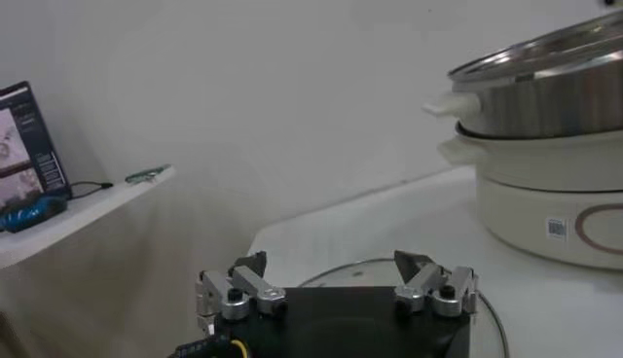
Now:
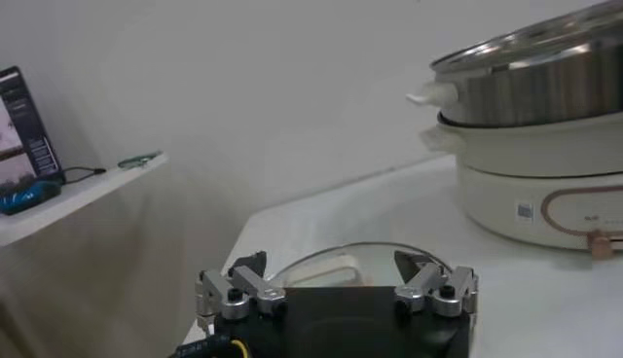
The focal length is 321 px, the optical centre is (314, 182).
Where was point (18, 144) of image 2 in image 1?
[26, 159]
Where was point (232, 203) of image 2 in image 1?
[240, 217]
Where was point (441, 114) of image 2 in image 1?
[460, 125]
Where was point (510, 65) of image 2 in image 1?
[536, 74]
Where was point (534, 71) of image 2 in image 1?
[564, 80]
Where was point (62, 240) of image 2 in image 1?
[68, 255]
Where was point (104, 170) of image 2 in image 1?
[111, 185]
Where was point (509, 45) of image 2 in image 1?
[530, 52]
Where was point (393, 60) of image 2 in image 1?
[404, 70]
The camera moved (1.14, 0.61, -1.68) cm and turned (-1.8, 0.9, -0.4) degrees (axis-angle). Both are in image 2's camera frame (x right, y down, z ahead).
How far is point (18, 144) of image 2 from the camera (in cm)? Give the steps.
Same point in image 1: (26, 159)
Lens distortion: small
Corrected for the turn = (26, 159) rotated by (1.8, -0.9, 0.4) degrees = (16, 146)
Disparity in x = 16 - 18 = -2 px, too small to triangulate
Estimated depth ≈ 67.3 cm
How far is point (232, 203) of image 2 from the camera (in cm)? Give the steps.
Same point in image 1: (240, 217)
Lens distortion: small
Corrected for the turn = (240, 217) rotated by (1.8, -0.9, 0.4) degrees = (235, 206)
Disparity in x = 235 - 232 = 3 px, too small to triangulate
Estimated depth ≈ 79.8 cm
